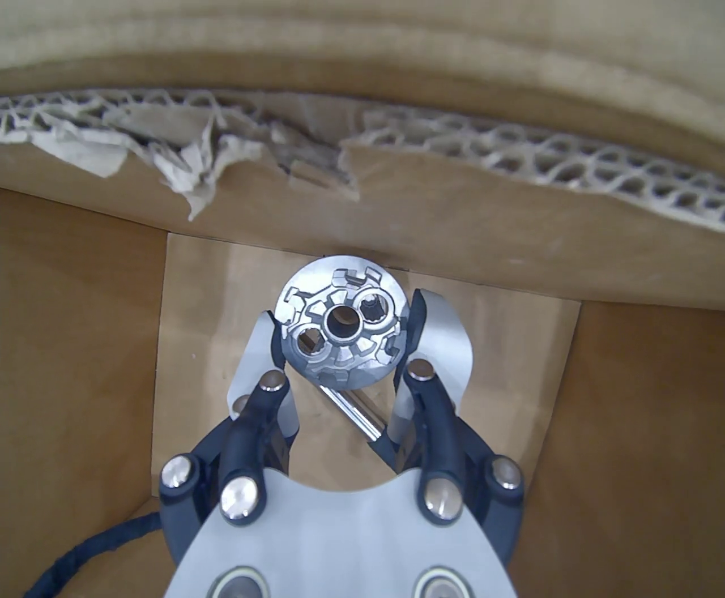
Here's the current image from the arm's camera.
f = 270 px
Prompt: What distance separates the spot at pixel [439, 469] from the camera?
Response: about 0.061 m

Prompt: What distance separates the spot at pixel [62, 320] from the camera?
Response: about 0.129 m

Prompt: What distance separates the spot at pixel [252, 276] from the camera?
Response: about 0.187 m

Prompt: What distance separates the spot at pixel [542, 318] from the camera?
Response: about 0.172 m

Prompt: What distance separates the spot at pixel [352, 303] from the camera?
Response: about 0.114 m

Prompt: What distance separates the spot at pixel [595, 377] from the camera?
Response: about 0.153 m

